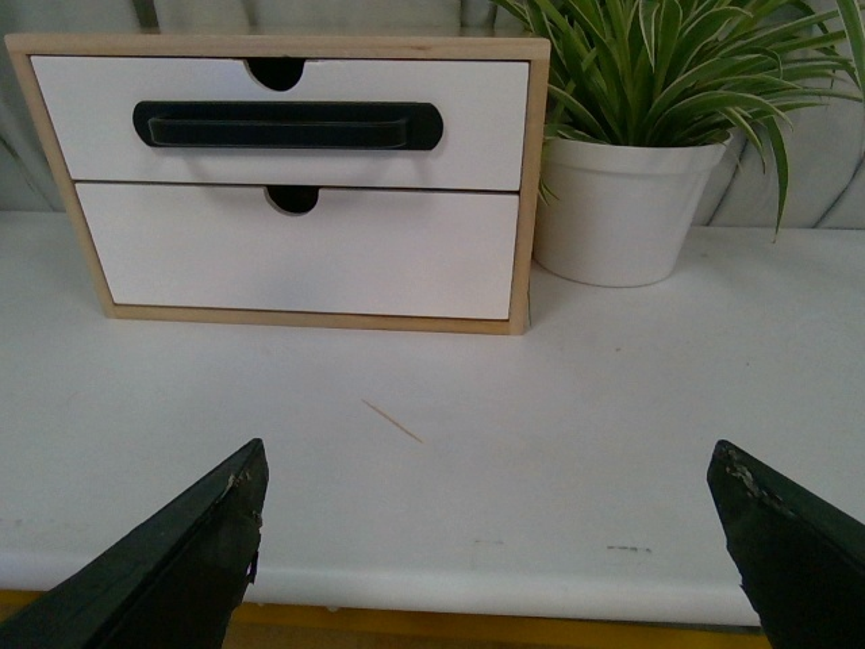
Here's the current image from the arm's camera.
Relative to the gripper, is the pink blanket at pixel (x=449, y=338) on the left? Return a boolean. I'd need a view that shows the pink blanket, and this one doesn't.
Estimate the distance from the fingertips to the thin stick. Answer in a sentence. The Euclidean distance from the gripper fingertips to the thin stick is 250 millimetres.
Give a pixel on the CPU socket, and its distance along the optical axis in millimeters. The camera can't see the CPU socket from here.
